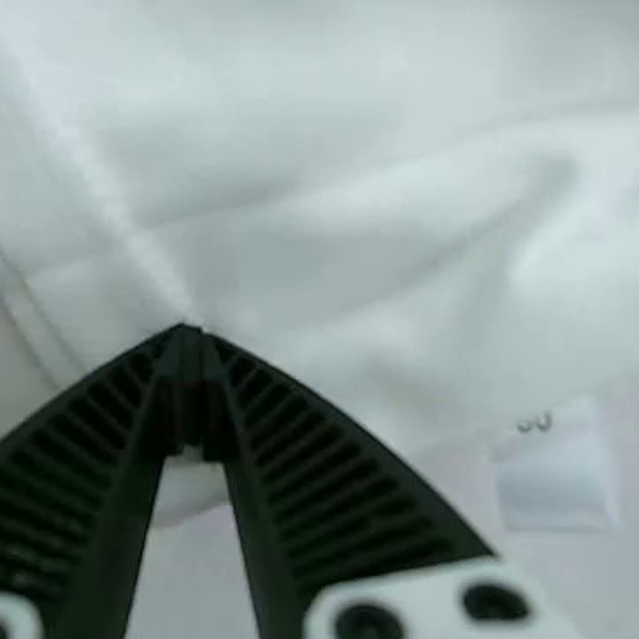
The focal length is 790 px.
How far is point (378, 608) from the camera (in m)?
0.071
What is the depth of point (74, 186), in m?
0.120
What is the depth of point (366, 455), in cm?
9.1
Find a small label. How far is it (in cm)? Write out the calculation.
Location: (548, 460)
Edges: (492, 477), (615, 461)
Apparent size = sqrt((615 - 492)^2 + (477 - 461)^2) = 124 px
Actual size: about 1.9 cm
Depth = focal length * actual size / apparent size = 790 * 1.9 / 124 = 12.1 cm
